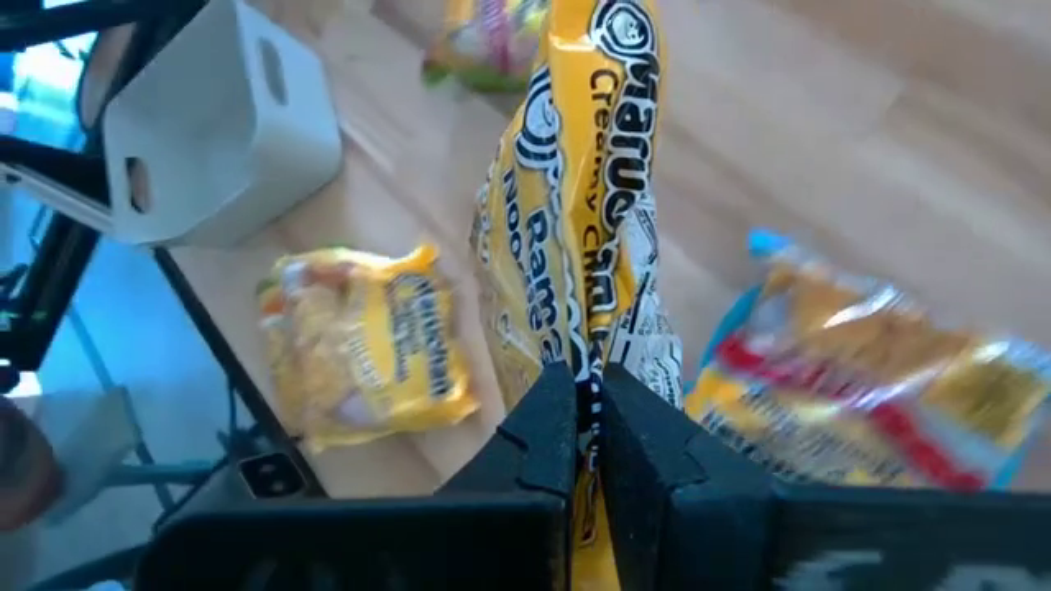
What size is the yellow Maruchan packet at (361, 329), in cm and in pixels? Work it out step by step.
Actual span ≈ 12.8 cm
Opposite edges: (344, 249), (384, 433)
Apparent span = sqrt((384 - 344)^2 + (433 - 249)^2) = 188 px
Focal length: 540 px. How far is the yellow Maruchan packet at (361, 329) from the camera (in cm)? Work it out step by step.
Depth = focal length * actual span / apparent span = 540 * 12.8 / 188 = 36.8 cm
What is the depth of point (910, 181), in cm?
25.2
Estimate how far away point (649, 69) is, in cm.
10.6
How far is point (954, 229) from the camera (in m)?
0.243
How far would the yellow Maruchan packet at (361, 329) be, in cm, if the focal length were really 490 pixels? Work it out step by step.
Depth = focal length * actual span / apparent span = 490 * 12.8 / 188 = 33.4 cm
